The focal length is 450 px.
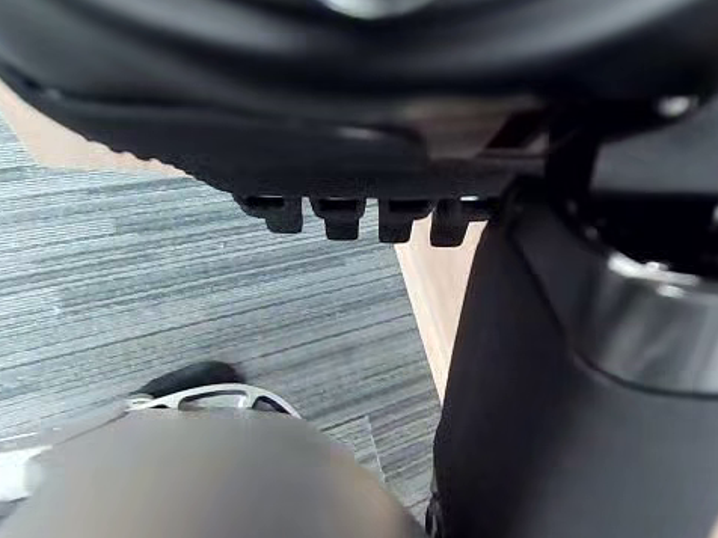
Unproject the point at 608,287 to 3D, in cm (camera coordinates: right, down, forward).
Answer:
(2.4, 0.2, 4.2)

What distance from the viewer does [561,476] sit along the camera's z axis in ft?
0.157

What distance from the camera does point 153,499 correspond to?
0.064 m

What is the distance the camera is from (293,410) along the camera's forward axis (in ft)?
2.005

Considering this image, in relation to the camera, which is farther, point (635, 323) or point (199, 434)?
point (199, 434)

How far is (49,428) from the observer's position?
0.527 meters

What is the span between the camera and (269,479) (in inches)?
3.12

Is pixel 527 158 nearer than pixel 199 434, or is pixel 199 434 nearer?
pixel 527 158

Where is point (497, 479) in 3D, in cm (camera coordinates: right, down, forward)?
(1.7, 2.6, 5.5)

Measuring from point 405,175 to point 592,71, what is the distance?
0.031m

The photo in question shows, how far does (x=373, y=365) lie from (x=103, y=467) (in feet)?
1.991

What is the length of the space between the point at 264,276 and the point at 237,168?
0.572 meters

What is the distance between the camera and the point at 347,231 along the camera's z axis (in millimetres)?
135

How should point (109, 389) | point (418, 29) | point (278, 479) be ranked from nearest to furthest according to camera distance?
point (418, 29)
point (278, 479)
point (109, 389)

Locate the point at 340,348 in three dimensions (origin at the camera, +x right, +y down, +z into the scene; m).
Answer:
(-0.027, 0.115, 0.645)

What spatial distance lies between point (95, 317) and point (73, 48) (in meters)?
0.598

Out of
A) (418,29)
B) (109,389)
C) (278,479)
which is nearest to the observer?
(418,29)

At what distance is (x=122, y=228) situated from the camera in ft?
1.914

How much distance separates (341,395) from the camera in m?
0.635

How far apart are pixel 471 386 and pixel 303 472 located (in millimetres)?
39

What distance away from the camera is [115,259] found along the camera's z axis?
0.575 metres

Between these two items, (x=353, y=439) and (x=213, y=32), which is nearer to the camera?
(x=213, y=32)

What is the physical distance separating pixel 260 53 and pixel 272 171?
2.8cm
